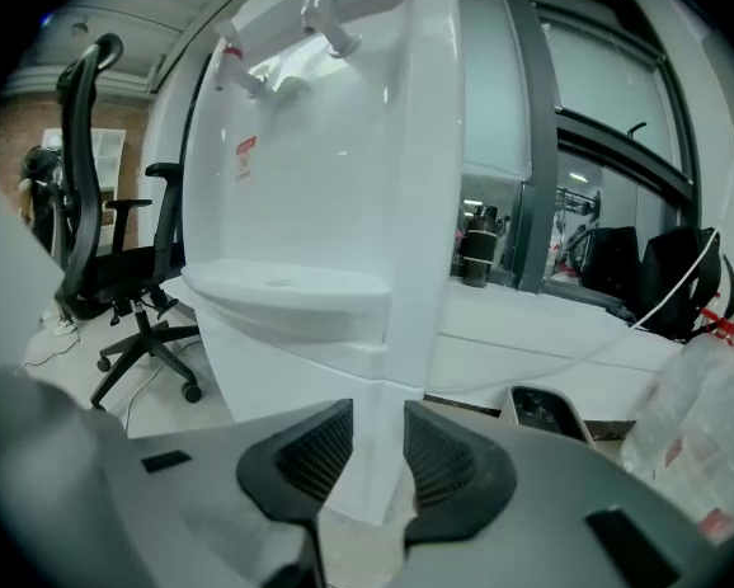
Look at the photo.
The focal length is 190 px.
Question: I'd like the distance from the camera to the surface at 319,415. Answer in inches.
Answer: 3.1 inches

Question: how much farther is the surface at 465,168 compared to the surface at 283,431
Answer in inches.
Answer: 20.6 inches

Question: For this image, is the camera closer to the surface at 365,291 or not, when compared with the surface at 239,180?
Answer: Yes

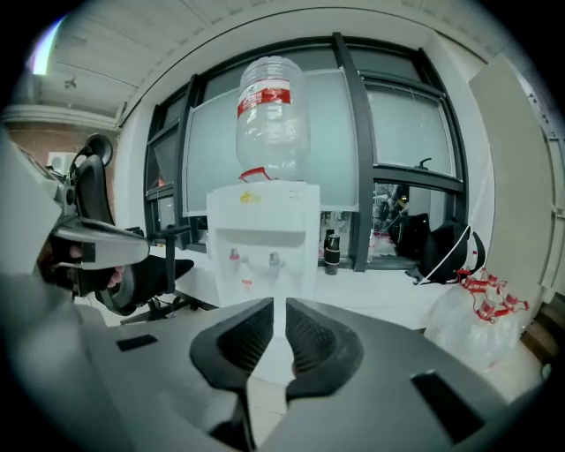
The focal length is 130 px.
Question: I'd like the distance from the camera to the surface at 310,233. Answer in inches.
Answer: 10.5 inches

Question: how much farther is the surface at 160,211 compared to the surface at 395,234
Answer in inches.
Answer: 18.5 inches

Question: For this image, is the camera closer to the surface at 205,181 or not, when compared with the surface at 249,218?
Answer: No

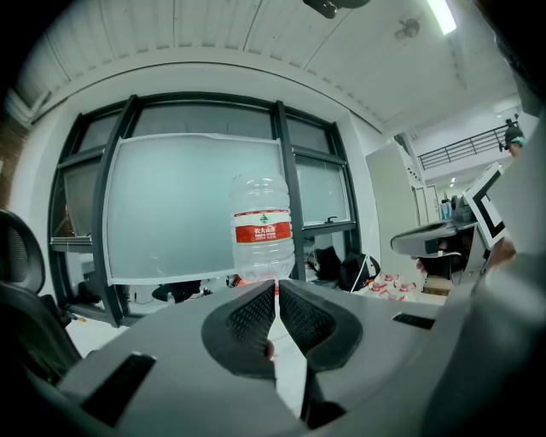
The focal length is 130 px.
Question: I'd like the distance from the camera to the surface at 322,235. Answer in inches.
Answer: 62.4 inches

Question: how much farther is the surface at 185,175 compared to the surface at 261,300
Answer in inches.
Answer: 30.2 inches

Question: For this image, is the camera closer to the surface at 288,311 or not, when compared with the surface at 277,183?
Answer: Yes

